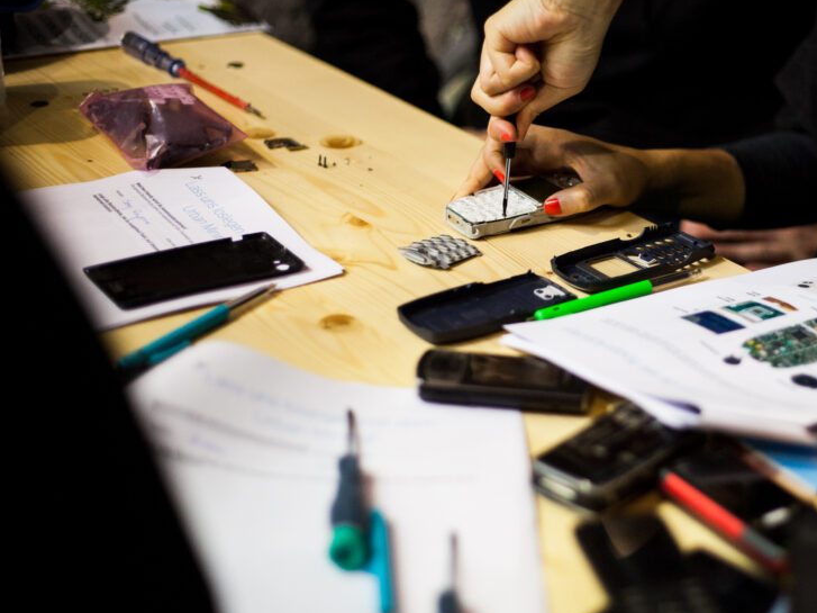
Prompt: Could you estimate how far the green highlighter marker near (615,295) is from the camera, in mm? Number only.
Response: 730

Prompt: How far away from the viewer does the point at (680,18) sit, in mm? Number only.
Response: 1216

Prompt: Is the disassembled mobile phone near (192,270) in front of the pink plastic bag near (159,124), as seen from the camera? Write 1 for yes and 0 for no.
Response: 1

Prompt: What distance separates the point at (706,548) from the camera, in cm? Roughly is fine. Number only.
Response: 57

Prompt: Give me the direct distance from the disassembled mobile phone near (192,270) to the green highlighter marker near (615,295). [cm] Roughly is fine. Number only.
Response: 24

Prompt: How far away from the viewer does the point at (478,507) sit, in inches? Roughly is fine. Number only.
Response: 23

